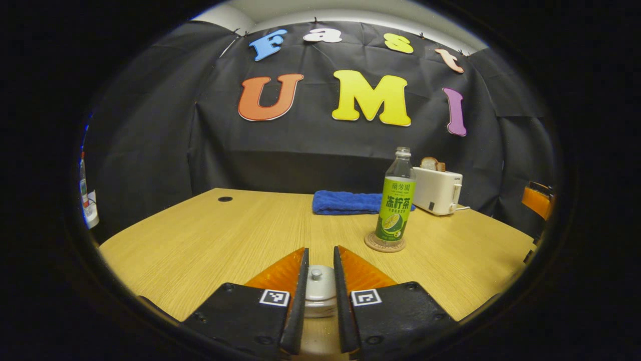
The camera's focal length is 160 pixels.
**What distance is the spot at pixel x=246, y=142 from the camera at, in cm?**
59.7 cm

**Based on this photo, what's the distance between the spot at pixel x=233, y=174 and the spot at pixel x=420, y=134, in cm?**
83.3 cm

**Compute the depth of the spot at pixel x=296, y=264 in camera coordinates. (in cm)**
10.9 cm

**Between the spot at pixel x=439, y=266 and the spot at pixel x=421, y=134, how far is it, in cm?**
59.4 cm

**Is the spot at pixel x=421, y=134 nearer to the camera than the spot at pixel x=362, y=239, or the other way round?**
the spot at pixel x=362, y=239

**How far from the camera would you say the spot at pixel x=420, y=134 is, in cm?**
55.4 cm

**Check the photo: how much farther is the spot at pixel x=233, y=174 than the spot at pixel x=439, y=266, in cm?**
44.9 cm

